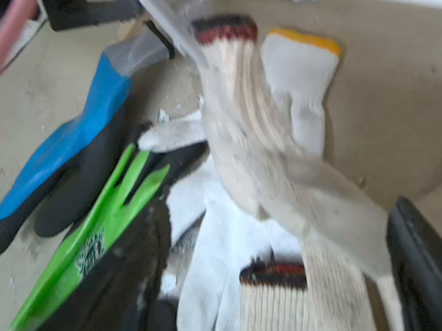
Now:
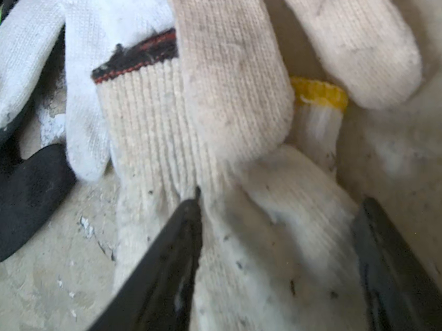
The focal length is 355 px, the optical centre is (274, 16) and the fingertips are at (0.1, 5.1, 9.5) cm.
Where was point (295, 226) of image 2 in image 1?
out of view
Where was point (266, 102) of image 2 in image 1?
out of view
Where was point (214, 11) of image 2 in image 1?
[333, 275]
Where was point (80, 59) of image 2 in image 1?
[208, 244]
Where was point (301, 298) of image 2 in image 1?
out of view
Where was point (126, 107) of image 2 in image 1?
[259, 311]
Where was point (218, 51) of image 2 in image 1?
[337, 307]
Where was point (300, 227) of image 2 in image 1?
out of view
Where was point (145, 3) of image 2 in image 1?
[272, 233]
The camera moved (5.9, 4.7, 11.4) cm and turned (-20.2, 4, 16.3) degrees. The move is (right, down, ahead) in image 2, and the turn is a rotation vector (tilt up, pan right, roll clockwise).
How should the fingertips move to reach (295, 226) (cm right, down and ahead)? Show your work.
Match in image 1: out of view, so can't triangulate
Depth by eye ≈ 9.7 cm
Right of the camera ≈ 0.6 cm
Down from the camera ≈ 5.3 cm
From the fingertips = (right, down, depth) - fingertips = (0.6, 5.3, 9.7) - (0.1, 5.1, 9.5) = (0.5, 0.2, 0.2) cm
Between the fingers? yes
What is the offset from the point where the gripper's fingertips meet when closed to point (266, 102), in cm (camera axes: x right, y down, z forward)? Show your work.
Match in image 1: out of view, so can't triangulate
Depth by eye ≈ 10.1 cm
Right of the camera = (x - centre x) × depth / focal length = (266 - 274) × 10.1 / 355 = -0.2 cm
Down from the camera = (y - centre y) × depth / focal length = (102 - 16) × 10.1 / 355 = 2.4 cm
From the fingertips = (right, down, depth) - fingertips = (-0.2, 2.4, 10.1) - (0.1, 5.1, 9.5) = (-0.3, -2.7, 0.6) cm
Between the fingers? no
